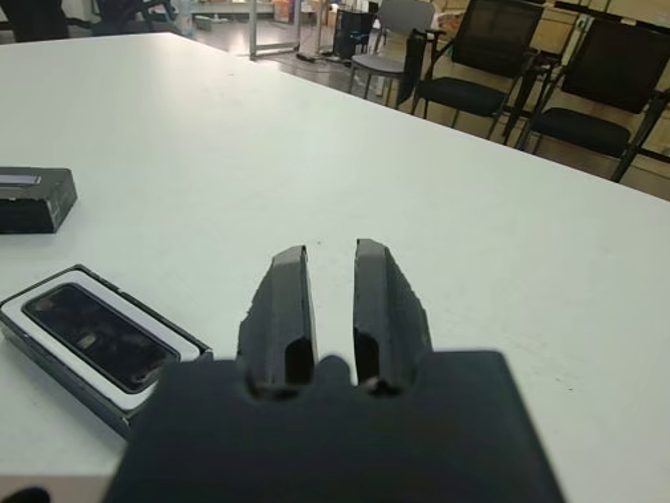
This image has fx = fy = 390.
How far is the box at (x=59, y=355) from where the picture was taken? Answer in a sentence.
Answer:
Measured from the camera, the box at (x=59, y=355) is 18.3 cm away.
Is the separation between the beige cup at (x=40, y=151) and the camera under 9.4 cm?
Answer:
I can't spot any beige cup.
